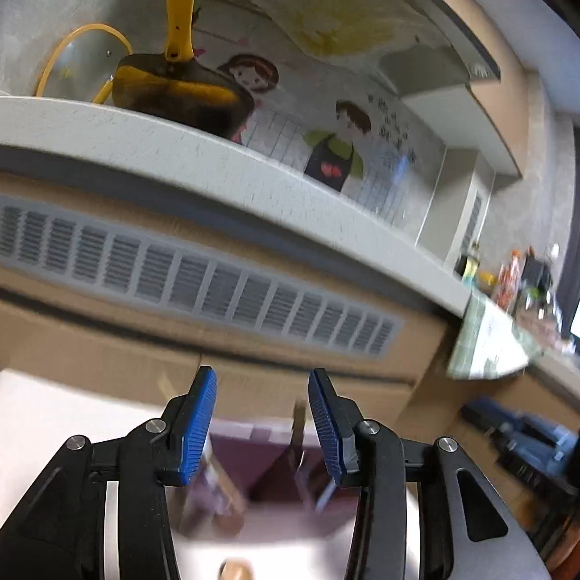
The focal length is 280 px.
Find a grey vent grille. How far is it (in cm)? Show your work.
Location: (188, 276)
Endpoints: (183, 315), (202, 246)
Size in the image = sqrt((202 - 183)^2 + (315 - 246)^2) = 72 px
True size: about 7.5 cm
Distance from the camera = focal length * true size / size in the image = 280 * 7.5 / 72 = 29.2 cm
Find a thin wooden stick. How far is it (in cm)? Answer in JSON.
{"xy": [297, 424], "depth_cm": 23.1}
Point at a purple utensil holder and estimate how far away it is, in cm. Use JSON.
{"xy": [260, 464], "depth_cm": 22.0}
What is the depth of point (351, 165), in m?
0.837
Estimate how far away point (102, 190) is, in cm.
21.4
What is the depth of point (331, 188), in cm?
85.3
